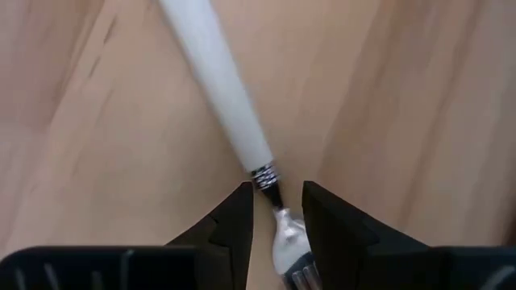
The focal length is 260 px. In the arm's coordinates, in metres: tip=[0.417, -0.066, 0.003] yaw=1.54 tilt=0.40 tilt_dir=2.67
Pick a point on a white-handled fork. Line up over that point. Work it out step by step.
White-handled fork: at (219, 89)
Where the gripper would land: (277, 188)
Offset right in the image ≈ -0.025 m
Offset up in the image ≈ 0.042 m
Image right, in the arm's axes = (cos(yaw), sin(yaw)) = (cos(1.54), sin(1.54)) = (0.031, 1.000)
Image up, in the arm's axes = (-sin(yaw), cos(yaw)) = (-1.000, 0.031)
Move = offset right * image right + offset up * image up = -0.025 * (0.031, 1.000) + 0.042 * (-1.000, 0.031) = (-0.043, -0.024) m
New position = tip + move = (0.417, -0.066) + (-0.043, -0.024) = (0.374, -0.090) m
Length of the move = sqrt((-0.043)^2 + (-0.024)^2) = 0.049 m
Lined up before moving (within 0.02 m)? 0.049 >= 0.02, so no
